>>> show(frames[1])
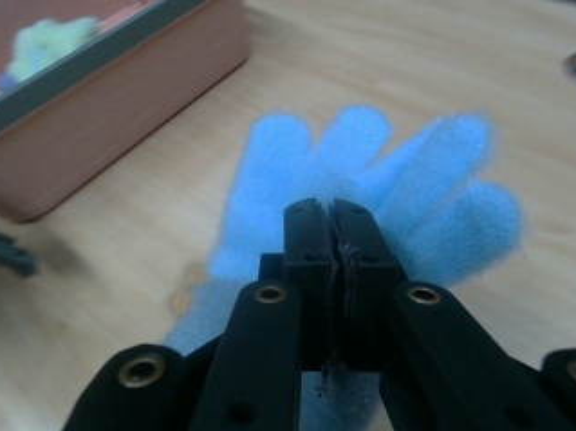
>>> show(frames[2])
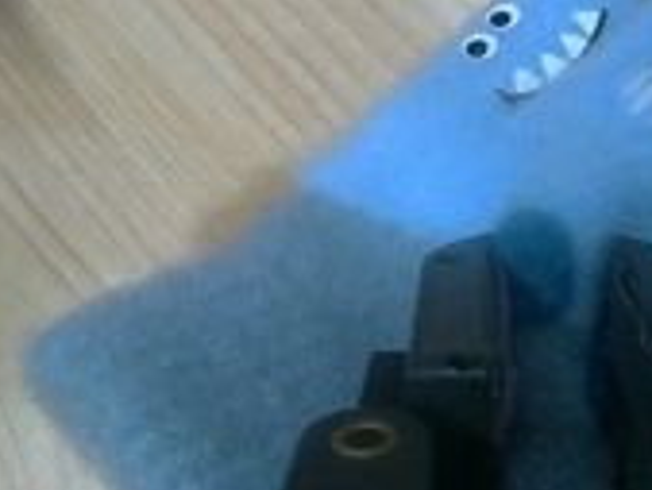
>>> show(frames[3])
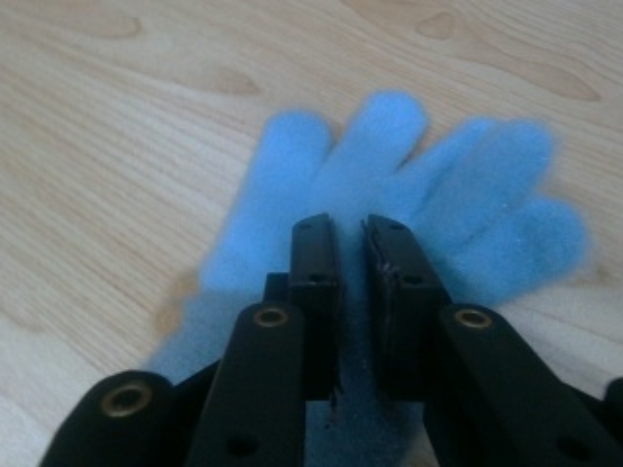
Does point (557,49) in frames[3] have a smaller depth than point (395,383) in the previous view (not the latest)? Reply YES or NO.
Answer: NO
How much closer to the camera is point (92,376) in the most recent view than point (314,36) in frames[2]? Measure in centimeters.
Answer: 4.9 centimeters
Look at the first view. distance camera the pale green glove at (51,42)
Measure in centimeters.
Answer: 30.1 centimeters
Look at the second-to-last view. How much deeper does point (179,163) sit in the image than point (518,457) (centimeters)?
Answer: 6.2 centimeters
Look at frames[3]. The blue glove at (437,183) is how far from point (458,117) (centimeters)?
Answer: 4.2 centimeters
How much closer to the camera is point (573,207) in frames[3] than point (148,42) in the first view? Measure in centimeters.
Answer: 13.3 centimeters
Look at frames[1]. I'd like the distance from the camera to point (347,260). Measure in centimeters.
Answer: 8.2 centimeters
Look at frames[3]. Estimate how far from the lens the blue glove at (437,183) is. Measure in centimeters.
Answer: 10.5 centimeters
